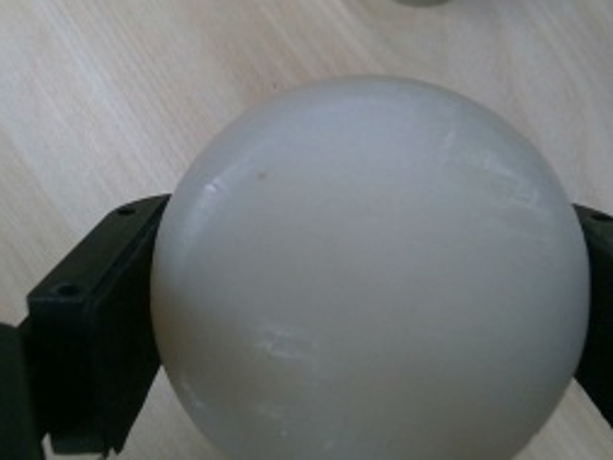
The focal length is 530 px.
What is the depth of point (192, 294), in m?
0.074
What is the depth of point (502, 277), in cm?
7.2
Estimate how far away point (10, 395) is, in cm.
5.5
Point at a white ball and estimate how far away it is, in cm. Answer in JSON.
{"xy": [371, 260], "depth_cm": 7.1}
